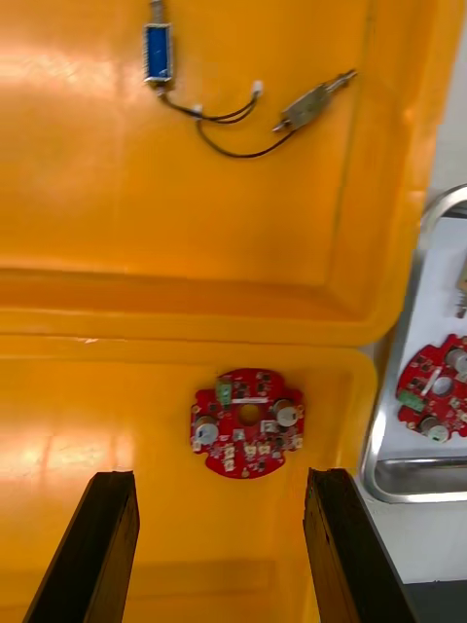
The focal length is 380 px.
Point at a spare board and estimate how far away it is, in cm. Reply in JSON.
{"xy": [248, 436], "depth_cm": 30.3}
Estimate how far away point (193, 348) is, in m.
0.218
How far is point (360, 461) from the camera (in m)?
0.311
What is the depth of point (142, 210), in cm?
25.5
